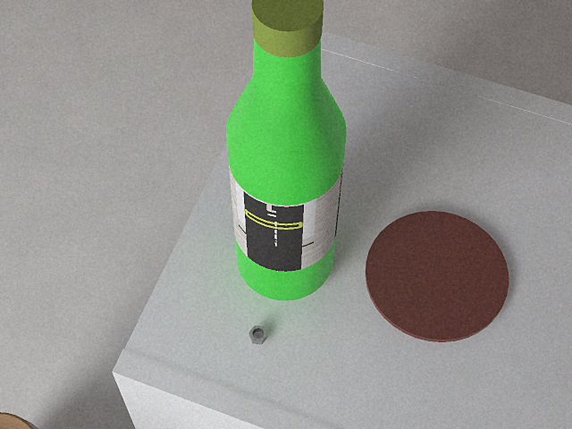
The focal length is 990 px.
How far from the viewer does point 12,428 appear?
2.369 feet

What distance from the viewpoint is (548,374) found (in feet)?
1.89

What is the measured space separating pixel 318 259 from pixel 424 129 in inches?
5.77

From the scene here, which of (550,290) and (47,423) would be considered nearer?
(550,290)

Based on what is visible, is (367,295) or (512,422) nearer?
(512,422)

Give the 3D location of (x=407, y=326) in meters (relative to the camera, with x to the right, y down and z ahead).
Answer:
(0.072, 0.066, 0.586)

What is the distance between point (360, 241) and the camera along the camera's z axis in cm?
61.9

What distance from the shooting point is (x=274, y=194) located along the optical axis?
0.49 meters

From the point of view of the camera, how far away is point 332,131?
0.47 metres

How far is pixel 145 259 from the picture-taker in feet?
3.07

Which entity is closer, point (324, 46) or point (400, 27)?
point (324, 46)

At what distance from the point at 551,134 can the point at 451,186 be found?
3.19 inches

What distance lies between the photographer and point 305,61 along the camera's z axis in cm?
42.6

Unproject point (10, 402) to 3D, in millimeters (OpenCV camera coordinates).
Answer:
(-241, 165, 866)

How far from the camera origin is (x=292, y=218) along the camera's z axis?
0.51m

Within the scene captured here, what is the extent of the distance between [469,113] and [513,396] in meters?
0.20

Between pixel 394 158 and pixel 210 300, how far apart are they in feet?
0.51
